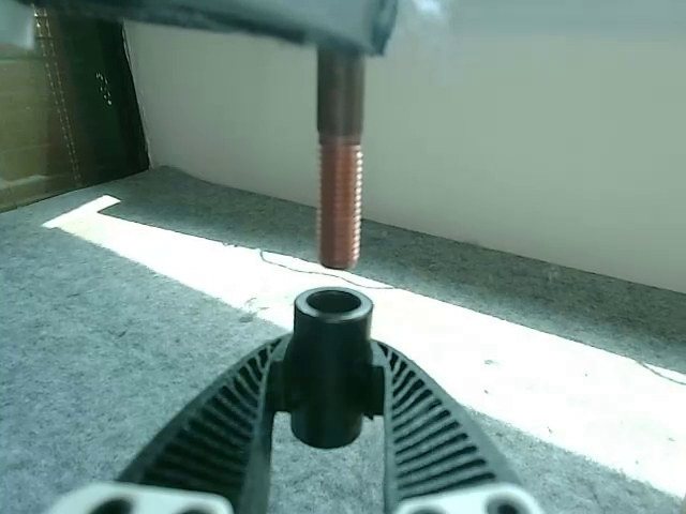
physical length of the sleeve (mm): 40
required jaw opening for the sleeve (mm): 21
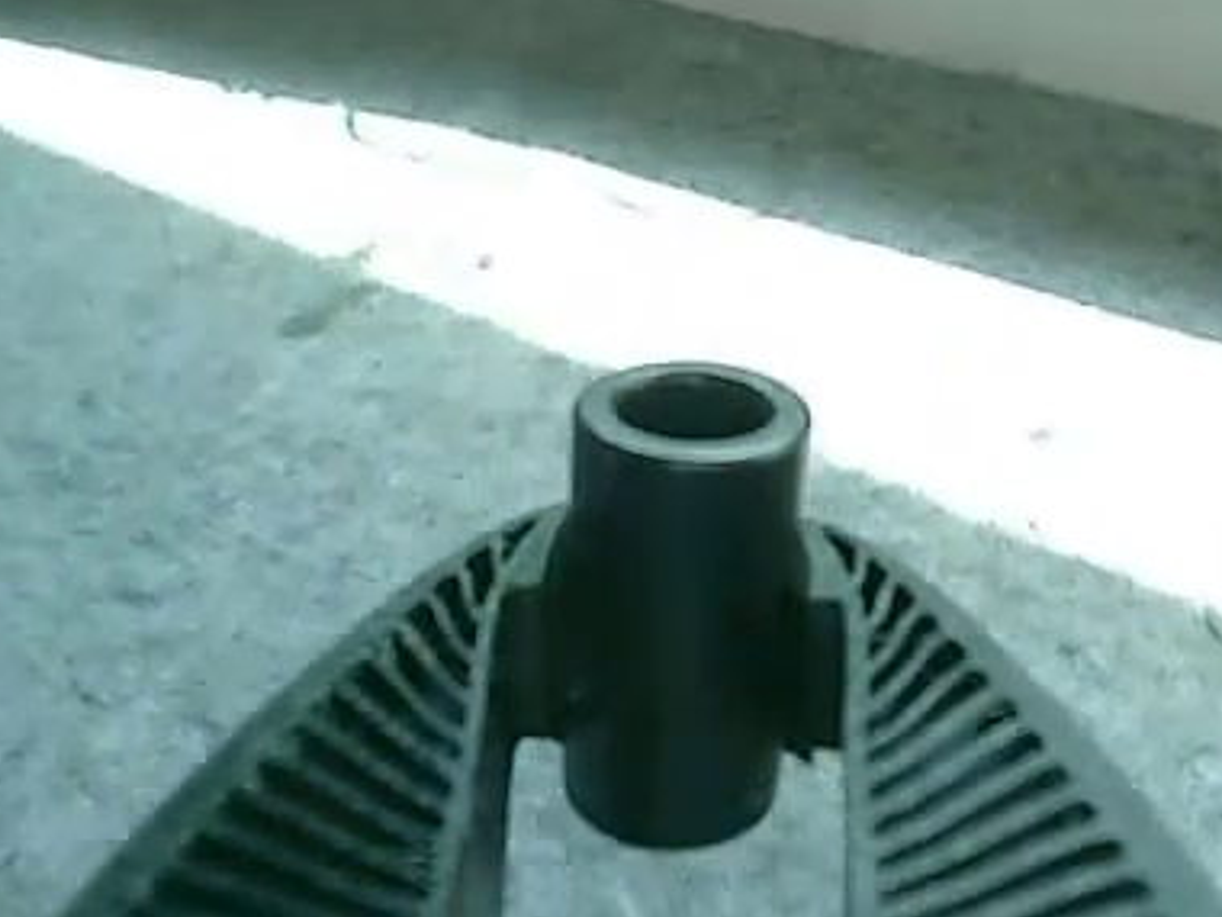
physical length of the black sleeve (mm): 39
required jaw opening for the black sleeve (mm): 21
